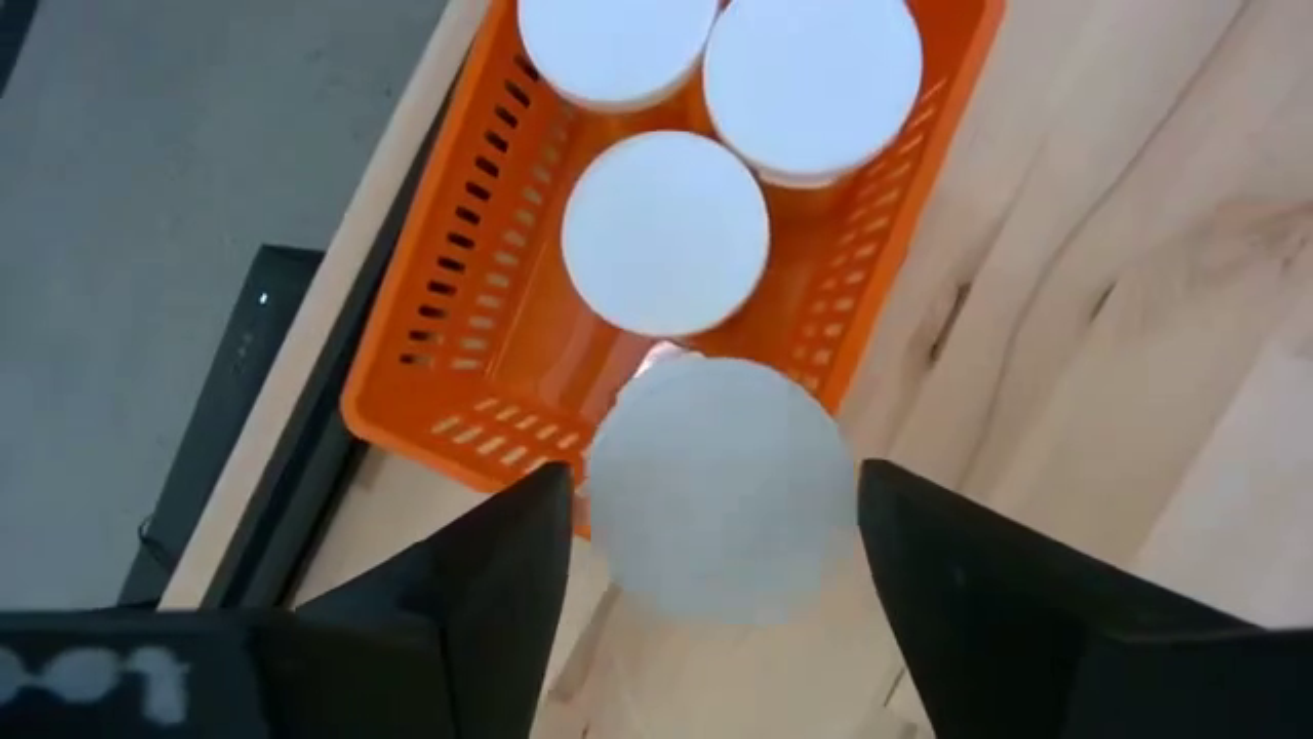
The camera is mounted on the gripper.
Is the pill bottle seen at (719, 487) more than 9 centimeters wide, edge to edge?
no

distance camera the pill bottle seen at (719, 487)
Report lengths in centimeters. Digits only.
9.8

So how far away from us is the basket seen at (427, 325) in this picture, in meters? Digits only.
0.174

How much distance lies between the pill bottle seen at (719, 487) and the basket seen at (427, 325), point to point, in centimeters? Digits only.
10.7

